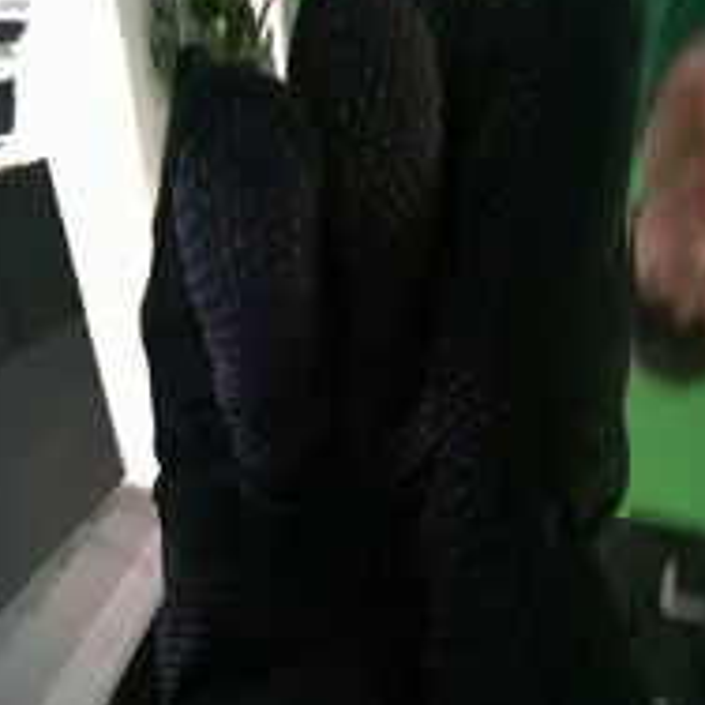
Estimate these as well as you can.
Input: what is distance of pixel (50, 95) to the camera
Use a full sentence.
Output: From the lens, pixel (50, 95) is about 2.47 meters away.
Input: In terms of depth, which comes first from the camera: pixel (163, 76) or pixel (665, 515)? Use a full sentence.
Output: Between pixel (163, 76) and pixel (665, 515), the one more in the foreground is pixel (665, 515).
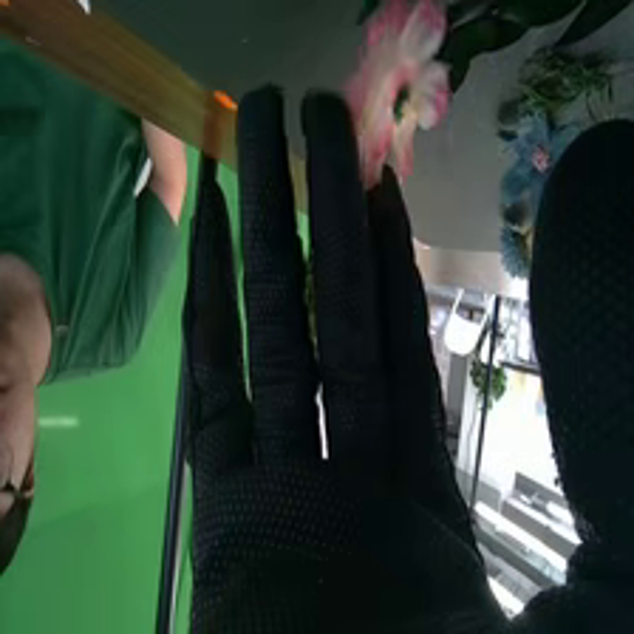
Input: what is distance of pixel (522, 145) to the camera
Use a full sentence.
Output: From the lens, pixel (522, 145) is about 0.15 meters away.
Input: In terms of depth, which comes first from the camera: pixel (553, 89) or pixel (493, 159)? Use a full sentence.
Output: Between pixel (553, 89) and pixel (493, 159), the one more in the foreground is pixel (553, 89).
